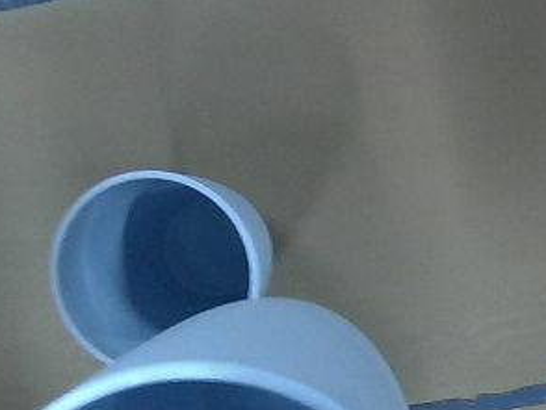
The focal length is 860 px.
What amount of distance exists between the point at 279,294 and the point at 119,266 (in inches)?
3.32

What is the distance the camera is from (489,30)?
1.304ft

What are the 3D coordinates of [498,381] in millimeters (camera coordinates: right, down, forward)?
(110, 86, 407)

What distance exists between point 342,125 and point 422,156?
4.1 centimetres

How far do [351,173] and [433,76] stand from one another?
0.060m

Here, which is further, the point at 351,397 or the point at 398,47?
the point at 398,47

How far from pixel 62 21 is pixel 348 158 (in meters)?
0.153

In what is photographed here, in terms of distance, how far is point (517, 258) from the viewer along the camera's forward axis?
1.319 feet

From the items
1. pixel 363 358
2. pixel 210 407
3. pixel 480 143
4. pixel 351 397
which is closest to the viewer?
pixel 351 397

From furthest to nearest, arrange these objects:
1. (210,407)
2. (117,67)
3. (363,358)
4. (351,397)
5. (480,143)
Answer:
1. (117,67)
2. (480,143)
3. (210,407)
4. (363,358)
5. (351,397)

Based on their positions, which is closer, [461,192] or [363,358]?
[363,358]

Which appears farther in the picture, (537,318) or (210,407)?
(537,318)

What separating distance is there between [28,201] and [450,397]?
230mm

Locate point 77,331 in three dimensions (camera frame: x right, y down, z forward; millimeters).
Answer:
(-72, 47, 328)

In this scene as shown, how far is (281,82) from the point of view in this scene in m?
0.416

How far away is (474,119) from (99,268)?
18.3cm

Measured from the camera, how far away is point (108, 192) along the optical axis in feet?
1.077

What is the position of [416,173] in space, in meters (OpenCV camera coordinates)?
(0.069, -0.015, 0.408)

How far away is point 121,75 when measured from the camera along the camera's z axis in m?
0.429

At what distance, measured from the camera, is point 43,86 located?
0.436 metres

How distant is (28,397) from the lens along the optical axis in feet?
1.473

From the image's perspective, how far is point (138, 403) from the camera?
210 millimetres

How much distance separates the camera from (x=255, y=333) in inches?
6.69
